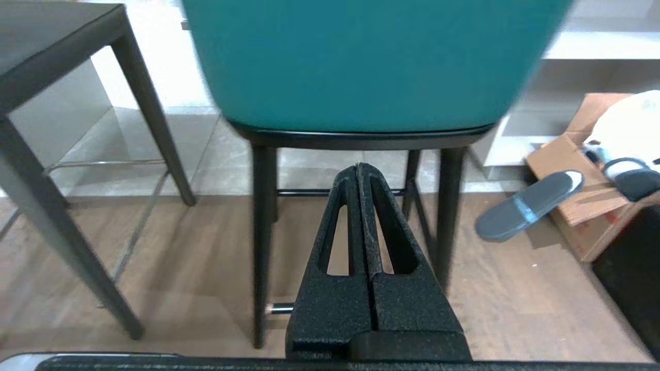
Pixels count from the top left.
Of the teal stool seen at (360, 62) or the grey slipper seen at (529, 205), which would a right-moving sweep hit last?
The grey slipper

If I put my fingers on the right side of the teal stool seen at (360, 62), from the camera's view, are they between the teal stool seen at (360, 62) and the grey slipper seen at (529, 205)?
Yes

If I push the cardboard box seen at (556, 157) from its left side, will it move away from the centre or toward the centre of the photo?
Away from the centre

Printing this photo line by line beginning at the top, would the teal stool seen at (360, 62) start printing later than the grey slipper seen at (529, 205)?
No

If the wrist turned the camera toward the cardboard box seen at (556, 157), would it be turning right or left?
Right

